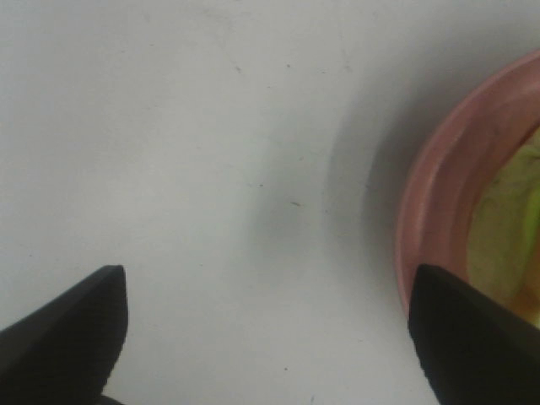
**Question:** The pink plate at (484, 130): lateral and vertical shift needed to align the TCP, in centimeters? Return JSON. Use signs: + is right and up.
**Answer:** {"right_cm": 11.7, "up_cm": 1.9}

